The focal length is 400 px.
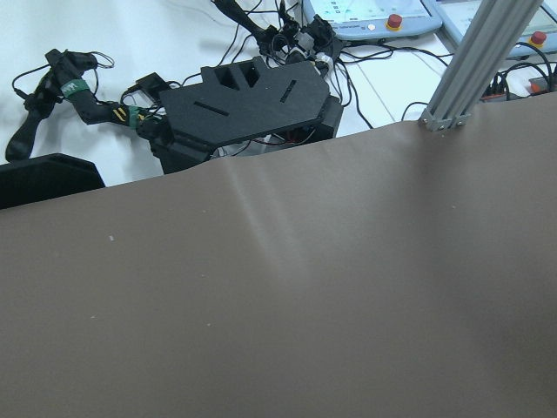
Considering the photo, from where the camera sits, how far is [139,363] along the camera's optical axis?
41.5 centimetres

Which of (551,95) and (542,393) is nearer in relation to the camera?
(542,393)

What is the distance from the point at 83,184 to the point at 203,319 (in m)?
0.243

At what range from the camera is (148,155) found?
679 millimetres

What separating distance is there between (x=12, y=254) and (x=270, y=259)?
29.7 cm

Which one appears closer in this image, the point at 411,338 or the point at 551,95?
the point at 411,338

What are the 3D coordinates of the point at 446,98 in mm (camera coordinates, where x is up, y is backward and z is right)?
(160, -575, 238)

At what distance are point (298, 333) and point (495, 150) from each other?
0.415 m

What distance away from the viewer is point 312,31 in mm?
809

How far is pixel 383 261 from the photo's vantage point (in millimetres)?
497

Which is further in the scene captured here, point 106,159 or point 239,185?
point 106,159

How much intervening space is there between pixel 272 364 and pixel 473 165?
40.4 cm

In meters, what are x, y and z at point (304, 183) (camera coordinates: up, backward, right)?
(0.038, -0.549, 0.034)

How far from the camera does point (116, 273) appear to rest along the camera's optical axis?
1.518ft

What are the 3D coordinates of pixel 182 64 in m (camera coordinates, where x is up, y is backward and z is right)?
(0.290, -0.803, -0.191)

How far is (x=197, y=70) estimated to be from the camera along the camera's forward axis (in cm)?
79.7

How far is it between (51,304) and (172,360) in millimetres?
148

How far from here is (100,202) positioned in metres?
0.508

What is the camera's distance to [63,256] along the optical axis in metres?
0.468

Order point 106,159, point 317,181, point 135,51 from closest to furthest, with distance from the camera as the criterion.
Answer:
point 317,181 < point 106,159 < point 135,51

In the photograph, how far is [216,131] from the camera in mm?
557

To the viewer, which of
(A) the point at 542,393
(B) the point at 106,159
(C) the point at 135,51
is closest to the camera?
(A) the point at 542,393

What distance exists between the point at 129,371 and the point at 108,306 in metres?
0.076
